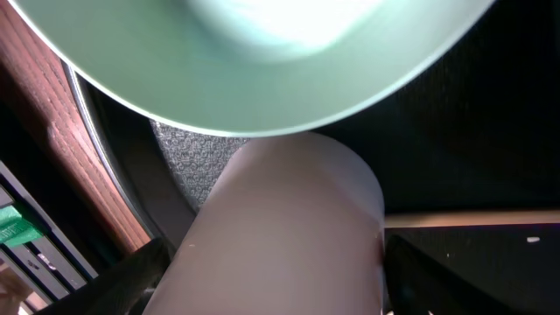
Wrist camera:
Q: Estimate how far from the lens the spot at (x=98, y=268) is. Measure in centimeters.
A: 16.4 centimeters.
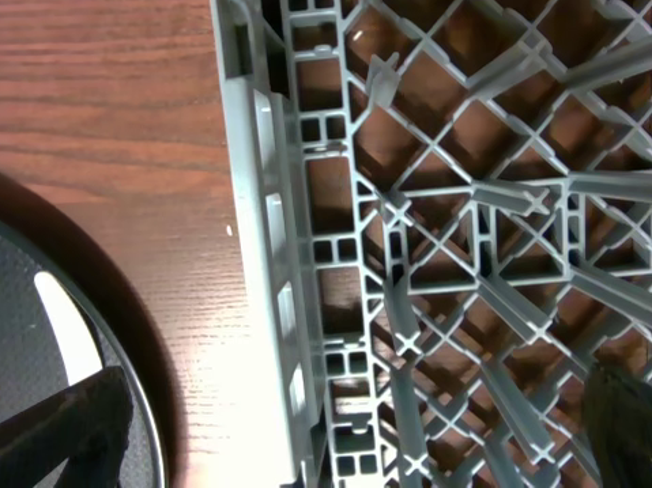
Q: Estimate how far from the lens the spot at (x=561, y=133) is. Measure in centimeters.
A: 23.7 centimeters.
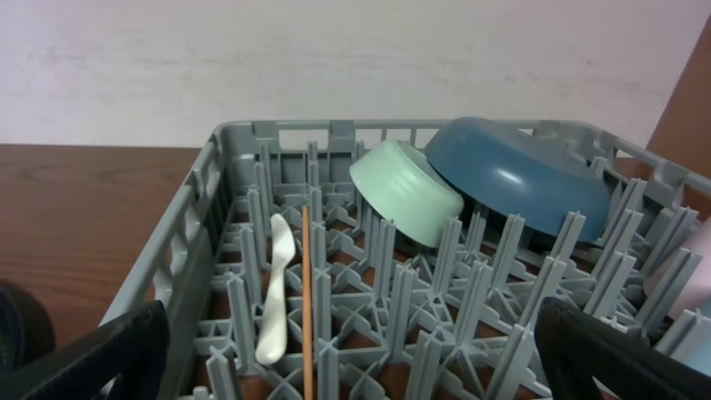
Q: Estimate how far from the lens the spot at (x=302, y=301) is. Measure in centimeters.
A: 29.6 centimeters.
